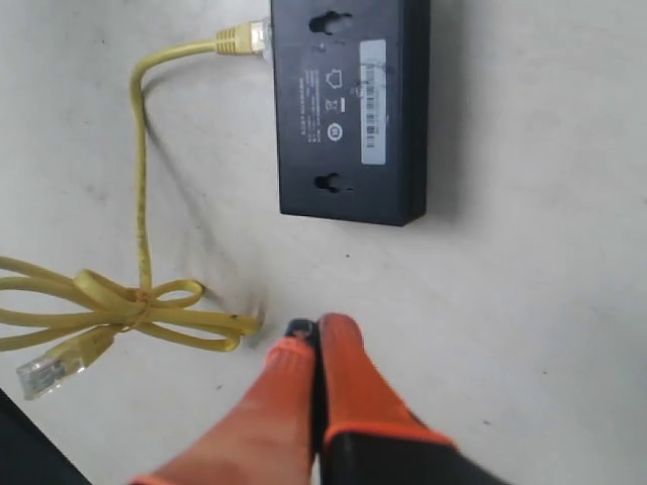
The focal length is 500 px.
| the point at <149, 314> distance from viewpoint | 8.3in |
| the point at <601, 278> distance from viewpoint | 6.3in |
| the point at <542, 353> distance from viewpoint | 6.9in |
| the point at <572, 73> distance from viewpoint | 6.0in |
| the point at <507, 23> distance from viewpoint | 6.2in |
